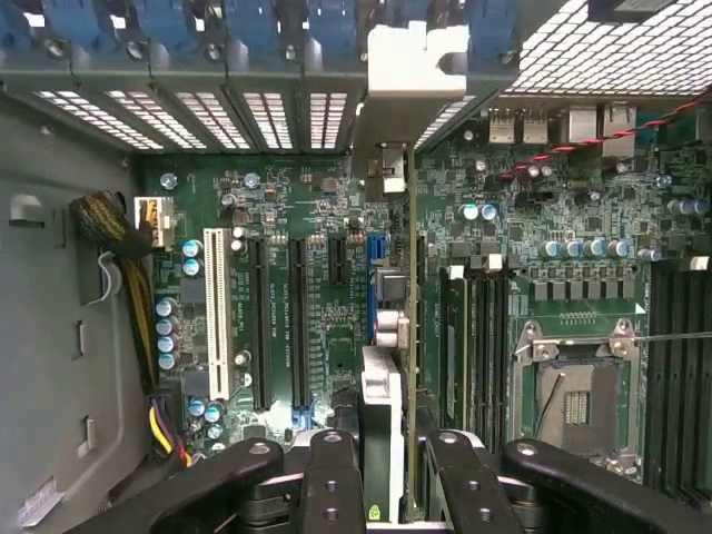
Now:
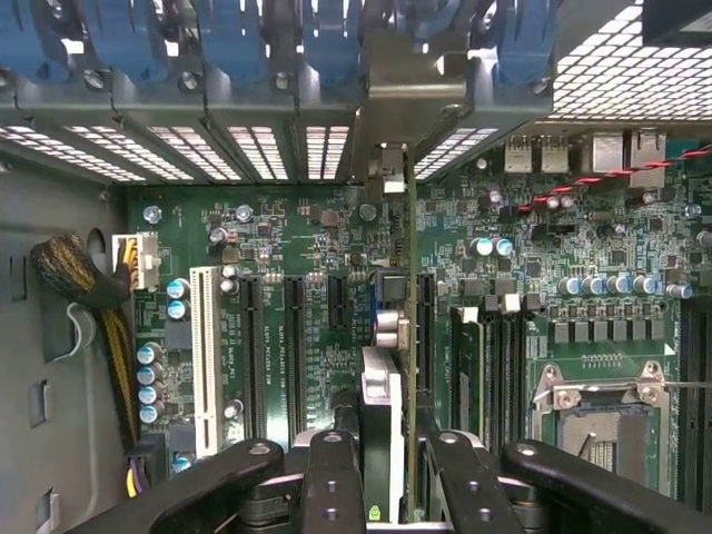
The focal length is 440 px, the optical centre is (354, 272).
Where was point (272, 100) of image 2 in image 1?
[282, 69]
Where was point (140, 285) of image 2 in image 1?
[160, 242]
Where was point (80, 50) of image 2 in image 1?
[123, 25]
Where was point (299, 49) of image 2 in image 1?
[305, 25]
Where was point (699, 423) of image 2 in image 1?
[665, 375]
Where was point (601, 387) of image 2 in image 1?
[576, 341]
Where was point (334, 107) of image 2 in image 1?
[334, 75]
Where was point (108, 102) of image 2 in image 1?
[146, 70]
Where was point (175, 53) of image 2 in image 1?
[201, 28]
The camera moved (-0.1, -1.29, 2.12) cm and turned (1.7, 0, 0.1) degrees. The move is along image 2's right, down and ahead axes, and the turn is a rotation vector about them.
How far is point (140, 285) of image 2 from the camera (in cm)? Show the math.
In image 1: (160, 242)
Lens distortion: small
Without the rotation = (160, 242) rotated by (-1.7, 0, -0.1) degrees = (160, 255)
Disparity in y = 255 - 285 = -30 px
Pixels from centre = 255 - 272 = -17 px
Depth = (focal length * move down - pixels from centre * move ahead) / disparity = (440 * (-1.29) - (-17) * 2.12) / (-30) = (-567.6 - (-36.04)) / (-30) = -531.56 / (-30) = 17.7 cm
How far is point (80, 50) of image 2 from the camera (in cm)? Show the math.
In image 1: (123, 25)
Lens distortion: small
Without the rotation = (123, 25) rotated by (-1.7, 0, -0.1) degrees = (126, 42)
Disparity in x = 126 - 80 = 46 px
Pixels from centre = 126 - 354 = -228 px
Depth = (focal length * move right - pixels from centre * move ahead) / disparity = (440 * (-0.1) - (-228) * 2.12) / 46 = (-44 - (-483.36)) / 46 = 439.36 / 46 = 9.6 cm
